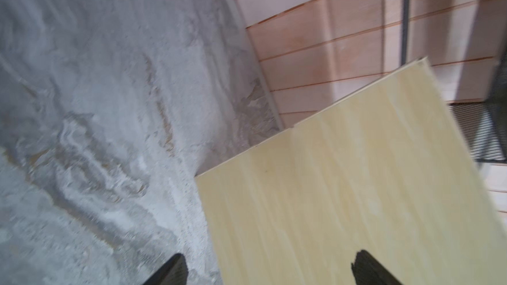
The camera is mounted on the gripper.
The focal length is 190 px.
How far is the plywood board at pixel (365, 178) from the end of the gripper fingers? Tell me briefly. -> Close to 4.9 inches.
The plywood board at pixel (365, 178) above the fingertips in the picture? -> Yes.
